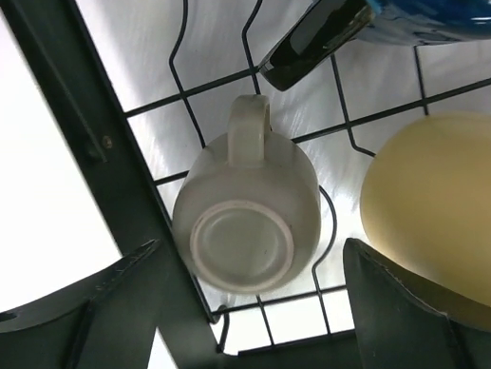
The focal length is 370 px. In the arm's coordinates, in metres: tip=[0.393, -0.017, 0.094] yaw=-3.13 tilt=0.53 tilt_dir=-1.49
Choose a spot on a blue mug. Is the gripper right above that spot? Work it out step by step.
Blue mug: pixel (387, 8)
Spot straight below the gripper: (254, 249)
Gap right in the picture ≈ 0.035 m
Gap up in the picture ≈ 0.082 m
Picture right, in the arm's axes = (cos(yaw), sin(yaw)) = (cos(-3.13), sin(-3.13)) = (-1.000, -0.012)
Picture up, in the arm's axes = (-sin(yaw), cos(yaw)) = (0.012, -1.000)
Move = gap right × picture right + gap up × picture up = 0.035 × (-1.000, -0.012) + 0.082 × (0.012, -1.000) = (-0.034, -0.082) m
Goal = tip + move = (0.393, -0.017) + (-0.034, -0.082) = (0.359, -0.099) m
Length of the move = √((-0.034)² + (-0.082)²) = 0.089 m
Lined up (within 0.02 m)? 0.089 ≥ 0.02, so no
